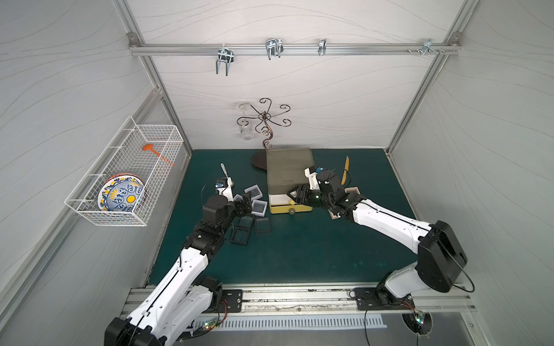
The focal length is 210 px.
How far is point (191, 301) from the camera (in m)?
0.574
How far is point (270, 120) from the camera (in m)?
0.920
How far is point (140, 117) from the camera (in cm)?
80.1
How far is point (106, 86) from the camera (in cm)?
69.1
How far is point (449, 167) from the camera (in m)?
0.837
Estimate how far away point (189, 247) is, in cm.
54.3
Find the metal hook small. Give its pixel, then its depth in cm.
(321, 50), 79.3 cm
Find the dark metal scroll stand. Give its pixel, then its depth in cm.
(263, 127), 86.0 cm
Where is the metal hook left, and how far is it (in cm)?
(227, 55), 80.1 cm
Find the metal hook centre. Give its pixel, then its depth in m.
(273, 46), 0.782 m
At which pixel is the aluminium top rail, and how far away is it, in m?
(136, 49), 0.787 m
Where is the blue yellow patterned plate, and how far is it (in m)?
(124, 193), 0.639 m
